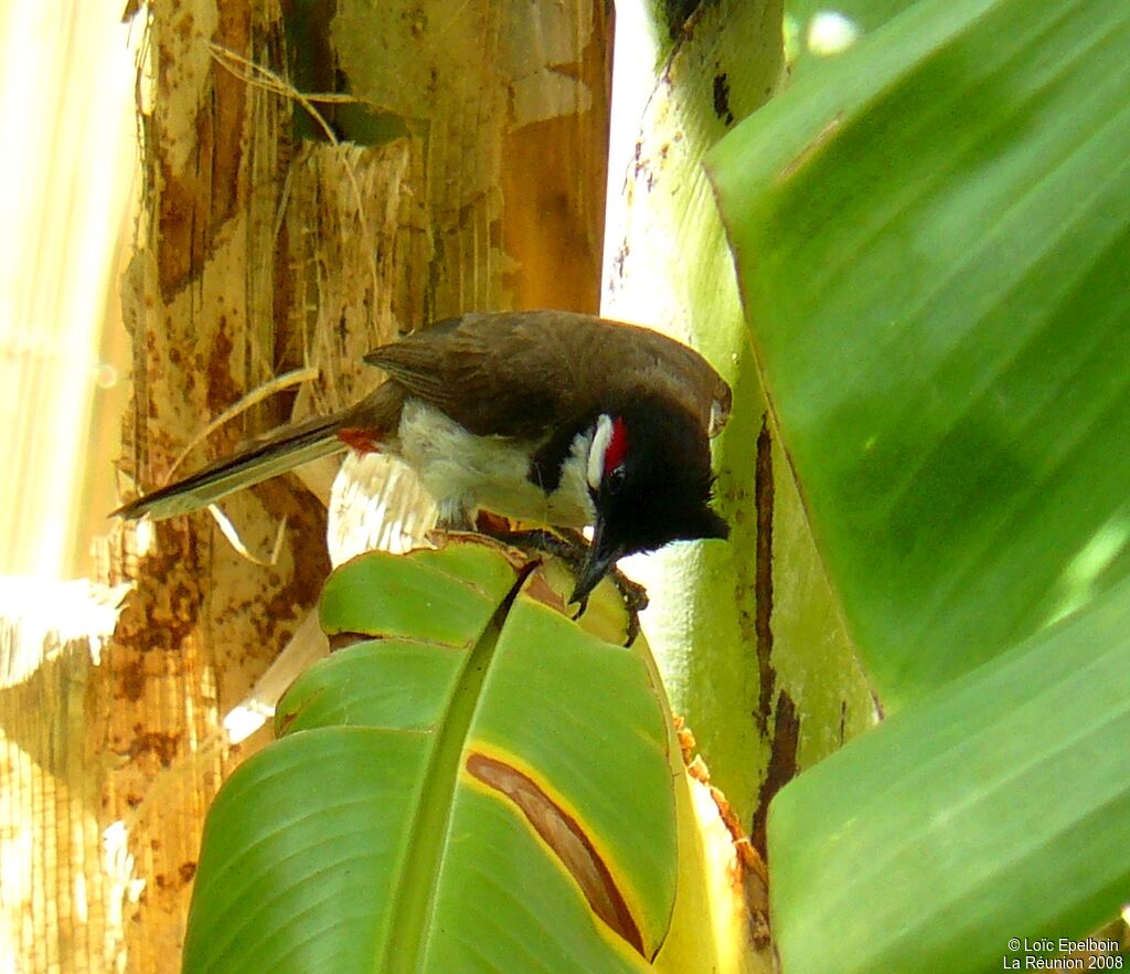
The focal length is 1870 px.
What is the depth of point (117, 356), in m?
0.509
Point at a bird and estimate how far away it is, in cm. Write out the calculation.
Position in the image: (520, 432)
Edge pixels: (118, 509), (723, 423)
Size in pixels = √((723 - 118)² + (509 - 423)²) = 611 px
True size ≈ 15.5 cm
Depth = focal length · true size / size in pixels = 1870 · 15.5 / 611 = 47.4 cm
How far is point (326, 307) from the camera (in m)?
0.475
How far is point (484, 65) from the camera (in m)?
0.480
